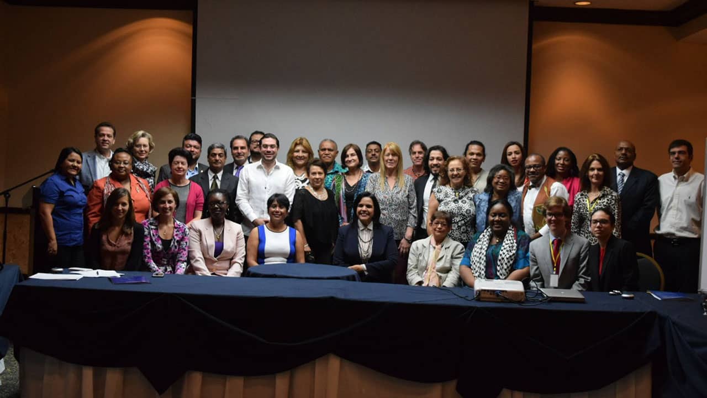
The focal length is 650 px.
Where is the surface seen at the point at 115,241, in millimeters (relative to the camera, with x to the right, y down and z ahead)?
(-1544, 274, 4230)

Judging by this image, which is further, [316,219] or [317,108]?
[317,108]

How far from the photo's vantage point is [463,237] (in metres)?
4.86

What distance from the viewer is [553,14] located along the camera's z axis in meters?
7.11

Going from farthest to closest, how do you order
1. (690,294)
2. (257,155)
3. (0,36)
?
(0,36)
(257,155)
(690,294)

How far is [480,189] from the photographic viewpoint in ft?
16.7

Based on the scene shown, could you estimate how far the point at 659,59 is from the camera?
7.21m

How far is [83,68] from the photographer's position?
711cm

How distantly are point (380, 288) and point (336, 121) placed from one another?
366 cm

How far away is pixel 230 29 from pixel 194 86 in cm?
70

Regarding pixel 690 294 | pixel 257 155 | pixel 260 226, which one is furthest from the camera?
pixel 257 155

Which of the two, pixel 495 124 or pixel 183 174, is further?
pixel 495 124

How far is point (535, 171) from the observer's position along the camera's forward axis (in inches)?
198

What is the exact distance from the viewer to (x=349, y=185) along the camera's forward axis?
541cm

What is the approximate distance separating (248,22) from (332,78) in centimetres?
103

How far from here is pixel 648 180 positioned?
513 centimetres

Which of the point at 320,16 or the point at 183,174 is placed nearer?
the point at 183,174

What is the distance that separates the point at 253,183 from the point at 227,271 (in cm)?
97

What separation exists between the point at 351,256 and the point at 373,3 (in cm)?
319

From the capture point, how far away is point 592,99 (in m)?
7.24

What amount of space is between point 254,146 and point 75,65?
8.75 feet

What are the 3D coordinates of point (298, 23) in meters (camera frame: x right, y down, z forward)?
(-0.57, -1.81, 6.73)

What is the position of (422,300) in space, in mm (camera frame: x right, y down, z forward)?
(327, 485, 3098)
